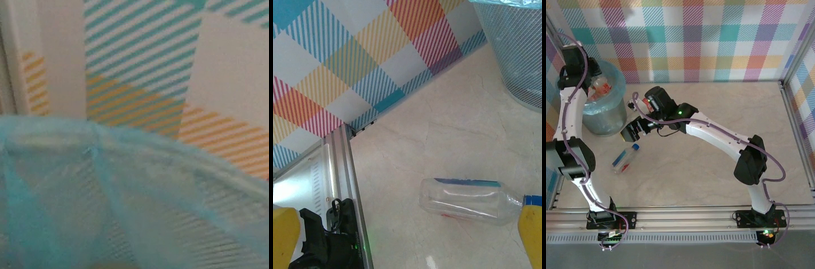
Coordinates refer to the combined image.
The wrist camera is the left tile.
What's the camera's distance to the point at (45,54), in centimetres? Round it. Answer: I'd say 39 cm.
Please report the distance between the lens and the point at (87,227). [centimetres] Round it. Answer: Roughly 20 cm.
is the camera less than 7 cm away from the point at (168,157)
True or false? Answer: False.
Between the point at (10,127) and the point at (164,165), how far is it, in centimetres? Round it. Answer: approx 6 cm
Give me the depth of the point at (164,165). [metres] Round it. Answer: Close to 0.18 m.
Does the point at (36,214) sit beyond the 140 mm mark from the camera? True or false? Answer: True.
